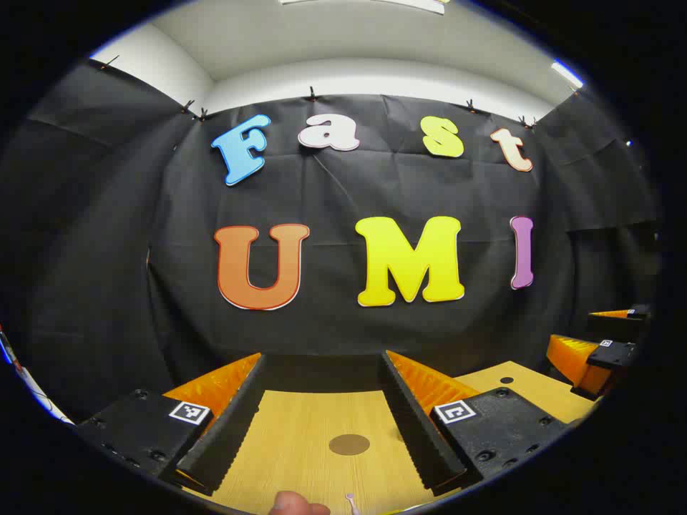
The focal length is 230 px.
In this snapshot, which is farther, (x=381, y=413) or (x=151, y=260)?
(x=151, y=260)

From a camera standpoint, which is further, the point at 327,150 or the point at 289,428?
the point at 327,150

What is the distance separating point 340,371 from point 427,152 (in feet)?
2.73

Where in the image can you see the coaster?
[349,444]

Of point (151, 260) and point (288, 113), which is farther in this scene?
point (288, 113)

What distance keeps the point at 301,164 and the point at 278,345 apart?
2.024ft

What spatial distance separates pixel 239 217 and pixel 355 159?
0.41 m

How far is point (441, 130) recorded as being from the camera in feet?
2.24

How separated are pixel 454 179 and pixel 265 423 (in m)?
0.95

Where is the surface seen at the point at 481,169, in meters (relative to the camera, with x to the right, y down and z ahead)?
(0.499, -0.357, 0.657)

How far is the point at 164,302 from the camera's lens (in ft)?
1.79

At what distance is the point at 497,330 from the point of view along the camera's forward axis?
59.9cm

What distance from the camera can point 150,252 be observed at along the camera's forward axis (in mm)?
546

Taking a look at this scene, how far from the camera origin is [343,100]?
27.51 inches

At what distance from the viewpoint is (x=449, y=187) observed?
65.8 cm

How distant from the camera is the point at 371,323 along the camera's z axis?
601mm

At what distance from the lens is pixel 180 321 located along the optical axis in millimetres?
557

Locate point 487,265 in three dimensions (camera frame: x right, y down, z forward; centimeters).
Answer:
(45.1, 2.5, 61.4)
